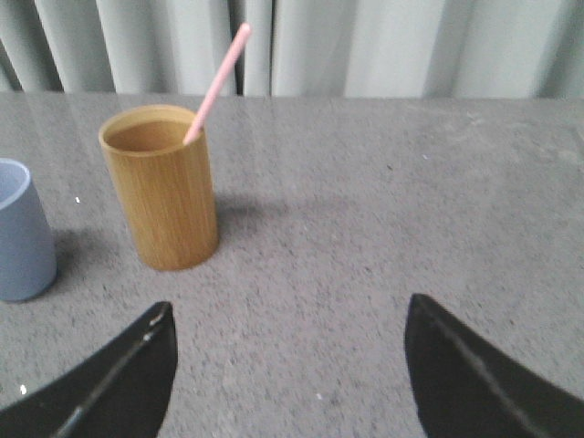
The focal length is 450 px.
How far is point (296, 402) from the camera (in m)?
0.322
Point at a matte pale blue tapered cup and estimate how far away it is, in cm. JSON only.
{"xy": [27, 245], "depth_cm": 36.2}
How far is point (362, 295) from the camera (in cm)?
39.8
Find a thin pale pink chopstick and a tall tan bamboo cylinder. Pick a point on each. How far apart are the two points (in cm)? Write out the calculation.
Thin pale pink chopstick: pixel (244, 31), depth ≈ 31.3 cm
Tall tan bamboo cylinder: pixel (161, 175), depth ≈ 34.7 cm
Difference in the image plane ≈ 11.9 cm
Depth difference = 34.7 - 31.3 = 3.4 cm
Straight-line distance = √(difference in the image plane² + depth difference²) = √(11.9² + 3.4²) = 12.4 cm
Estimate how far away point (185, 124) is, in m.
0.389
